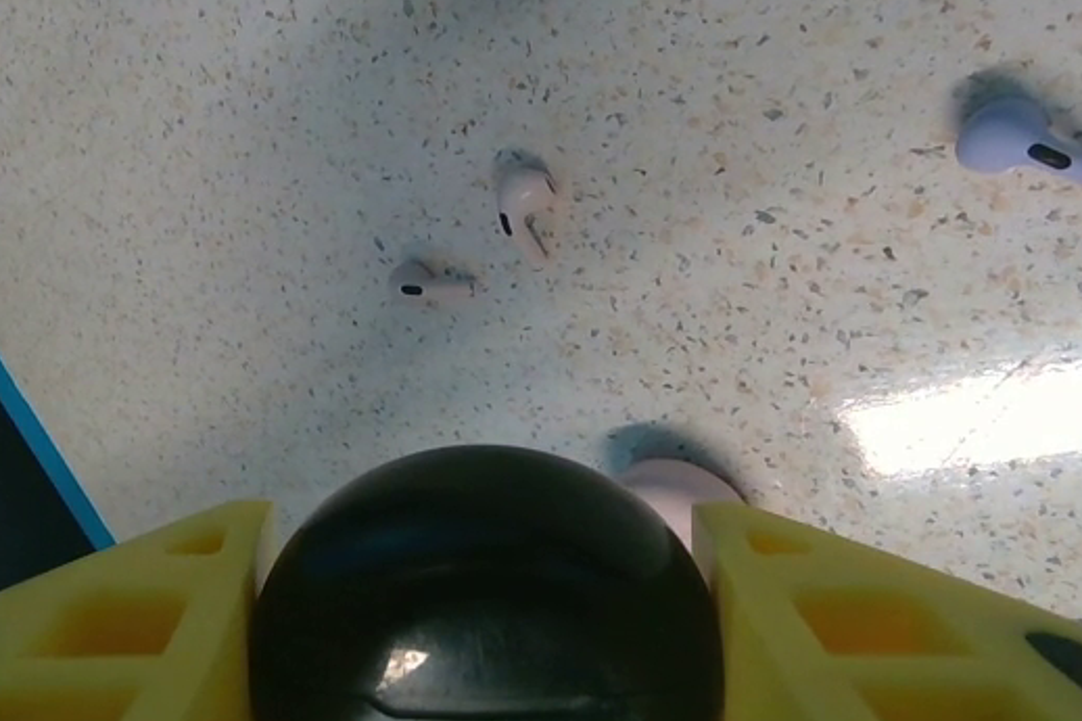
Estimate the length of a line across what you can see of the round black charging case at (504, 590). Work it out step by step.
Real span ~ 4.2 cm
Edges: (264, 590), (707, 590)
Span in the image = 707 - 264 = 443 px
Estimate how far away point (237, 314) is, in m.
0.361
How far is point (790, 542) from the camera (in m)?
0.079
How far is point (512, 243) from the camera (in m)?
0.255
